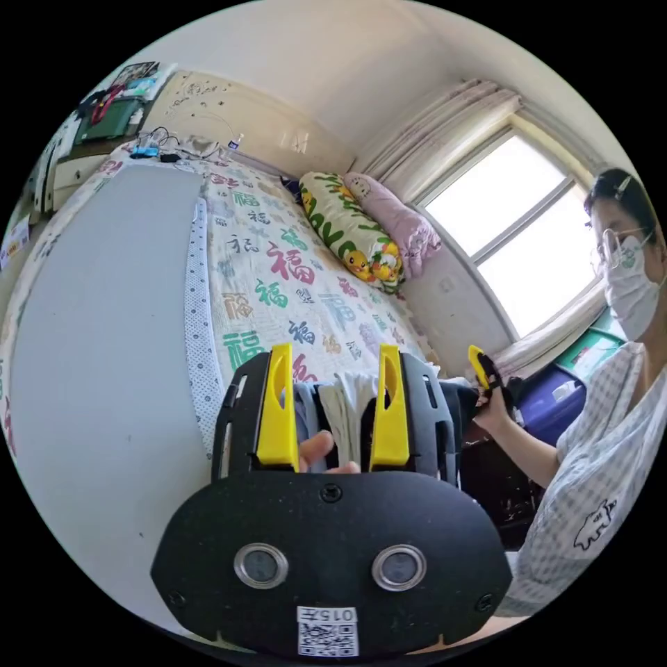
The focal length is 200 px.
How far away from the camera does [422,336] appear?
4.226ft

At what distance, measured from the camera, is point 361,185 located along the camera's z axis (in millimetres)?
1080

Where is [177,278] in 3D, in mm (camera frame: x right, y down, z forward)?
(-363, -139, 344)

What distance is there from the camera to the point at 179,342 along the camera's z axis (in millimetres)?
294

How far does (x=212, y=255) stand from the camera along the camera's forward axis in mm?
449

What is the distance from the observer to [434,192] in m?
1.335

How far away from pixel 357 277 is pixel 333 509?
1.083 metres

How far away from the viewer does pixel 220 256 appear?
469mm

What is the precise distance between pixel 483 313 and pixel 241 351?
142.1 centimetres

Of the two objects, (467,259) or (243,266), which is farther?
(467,259)

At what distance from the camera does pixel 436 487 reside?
0.044 metres

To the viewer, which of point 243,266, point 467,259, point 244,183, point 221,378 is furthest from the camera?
point 467,259

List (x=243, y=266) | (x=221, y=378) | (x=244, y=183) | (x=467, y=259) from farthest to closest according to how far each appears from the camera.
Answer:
(x=467, y=259) > (x=244, y=183) > (x=243, y=266) > (x=221, y=378)

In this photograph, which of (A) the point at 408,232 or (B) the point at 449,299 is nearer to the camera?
(A) the point at 408,232

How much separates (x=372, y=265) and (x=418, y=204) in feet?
3.653

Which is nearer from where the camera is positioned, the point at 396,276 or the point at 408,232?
the point at 408,232

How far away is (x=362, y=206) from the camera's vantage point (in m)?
1.084

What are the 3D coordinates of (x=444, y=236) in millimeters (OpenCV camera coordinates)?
(832, -796, 1249)

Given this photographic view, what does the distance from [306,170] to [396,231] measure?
1289 mm

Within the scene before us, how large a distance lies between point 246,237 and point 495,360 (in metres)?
1.424

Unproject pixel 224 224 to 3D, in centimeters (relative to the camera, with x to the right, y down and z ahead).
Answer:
(-39.9, -41.0, 55.7)

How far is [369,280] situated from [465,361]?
0.879 m

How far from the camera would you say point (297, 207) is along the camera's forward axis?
1123 millimetres
